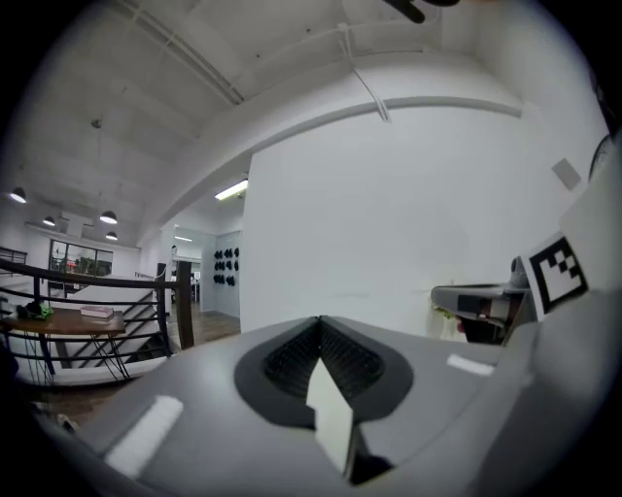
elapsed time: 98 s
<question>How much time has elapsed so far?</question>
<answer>98 seconds have elapsed.</answer>
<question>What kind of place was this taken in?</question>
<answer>It's indoors, in a white-walled space with a high ceiling that looks like a workshop or office.</answer>
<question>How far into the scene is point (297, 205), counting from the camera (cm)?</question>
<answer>roughly 78.8 centimeters</answer>
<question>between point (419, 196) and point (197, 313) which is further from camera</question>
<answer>point (197, 313)</answer>
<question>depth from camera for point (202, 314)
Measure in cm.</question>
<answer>roughly 318.2 centimeters</answer>
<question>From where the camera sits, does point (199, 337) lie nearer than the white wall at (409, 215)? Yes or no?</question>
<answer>no</answer>
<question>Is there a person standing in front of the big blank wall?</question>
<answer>No, nobody's there.</answer>
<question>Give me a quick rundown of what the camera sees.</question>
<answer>It's a fisheye view of a bright indoor space with a large white wall in the middle and a grey gripper with black finger pads in the foreground. On the left there's a dark railing, a wooden table and some hanging lamps, with a doorway leading to another room. On the right there's a black and white square marker and another grey device.</answer>
